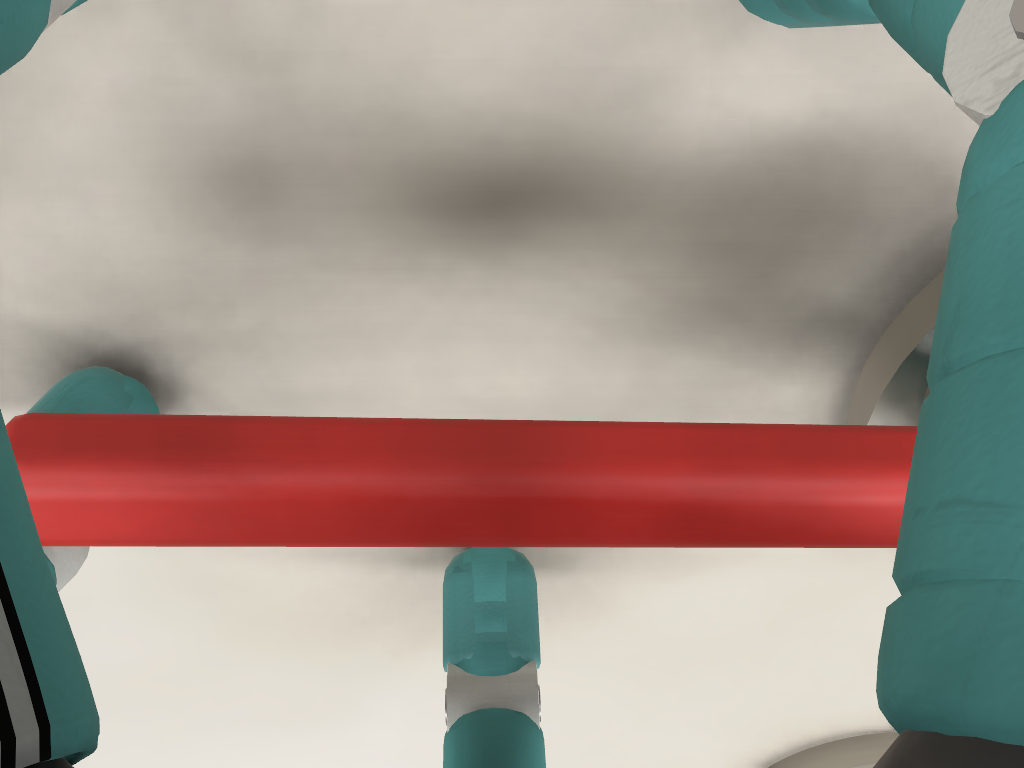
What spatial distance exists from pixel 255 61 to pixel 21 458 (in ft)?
0.189

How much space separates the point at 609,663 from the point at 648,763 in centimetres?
5.3

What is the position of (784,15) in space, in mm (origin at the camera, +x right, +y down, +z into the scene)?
(30, -41, 105)

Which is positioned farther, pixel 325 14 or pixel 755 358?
pixel 755 358

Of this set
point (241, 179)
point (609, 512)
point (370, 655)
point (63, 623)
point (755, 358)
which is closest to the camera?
point (63, 623)

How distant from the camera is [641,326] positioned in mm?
157

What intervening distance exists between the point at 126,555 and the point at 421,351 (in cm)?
7.8

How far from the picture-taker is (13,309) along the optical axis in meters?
0.147

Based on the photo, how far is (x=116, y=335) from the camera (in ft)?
0.499

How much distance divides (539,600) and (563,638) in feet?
0.053

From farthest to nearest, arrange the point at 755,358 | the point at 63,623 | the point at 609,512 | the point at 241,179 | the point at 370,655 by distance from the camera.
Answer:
the point at 370,655, the point at 755,358, the point at 241,179, the point at 609,512, the point at 63,623

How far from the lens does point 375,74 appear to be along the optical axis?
0.126 meters

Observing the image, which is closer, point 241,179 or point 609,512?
point 609,512

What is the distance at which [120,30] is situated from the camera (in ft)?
0.394

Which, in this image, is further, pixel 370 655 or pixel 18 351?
pixel 370 655

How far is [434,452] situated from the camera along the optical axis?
106mm

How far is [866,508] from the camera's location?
4.34 inches

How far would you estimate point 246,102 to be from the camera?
0.418ft

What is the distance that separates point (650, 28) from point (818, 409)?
0.080 meters

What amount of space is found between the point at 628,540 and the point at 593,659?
0.400ft

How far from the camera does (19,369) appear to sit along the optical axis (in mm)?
155

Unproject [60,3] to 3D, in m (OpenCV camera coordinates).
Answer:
(-0.040, -0.033, 0.084)

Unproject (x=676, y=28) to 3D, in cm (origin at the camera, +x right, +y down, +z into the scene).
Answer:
(2.1, -4.6, 12.4)
